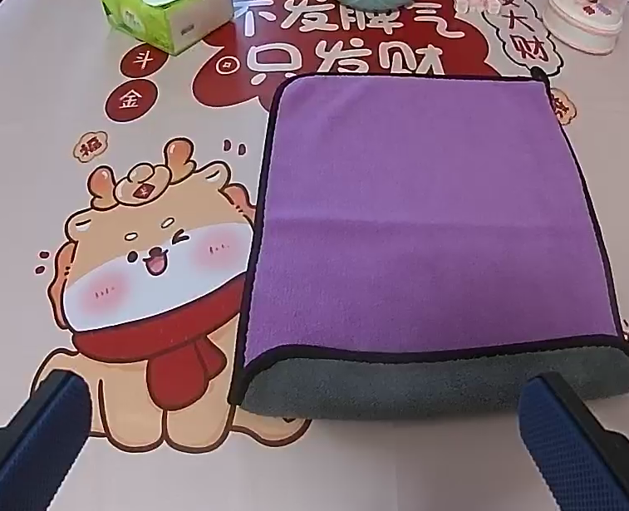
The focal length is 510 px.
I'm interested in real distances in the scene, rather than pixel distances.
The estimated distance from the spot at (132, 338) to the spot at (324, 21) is 415 mm.
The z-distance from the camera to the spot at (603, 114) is 479 mm.
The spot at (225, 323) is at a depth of 362 mm.
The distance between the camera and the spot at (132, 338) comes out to 355 mm.
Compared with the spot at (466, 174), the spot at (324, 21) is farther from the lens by 128 mm.
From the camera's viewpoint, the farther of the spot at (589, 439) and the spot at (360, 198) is the spot at (360, 198).
